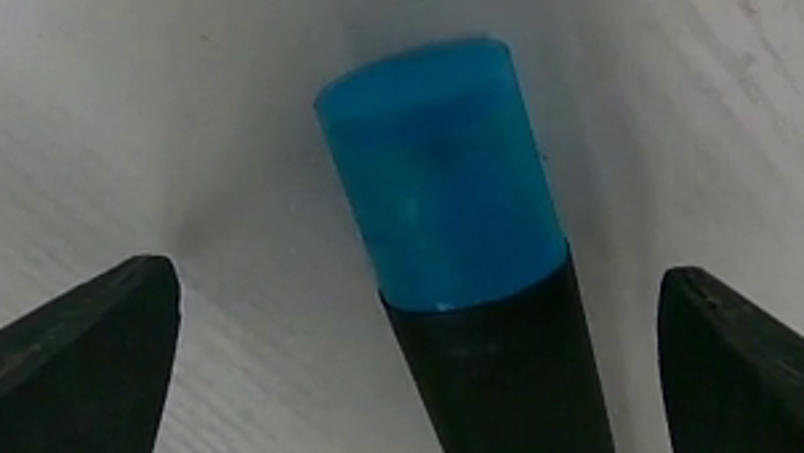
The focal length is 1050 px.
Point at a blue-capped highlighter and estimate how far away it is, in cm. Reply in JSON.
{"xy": [427, 131], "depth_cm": 12.9}
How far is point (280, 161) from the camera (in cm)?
14.5
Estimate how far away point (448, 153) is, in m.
0.130
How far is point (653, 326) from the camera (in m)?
0.163
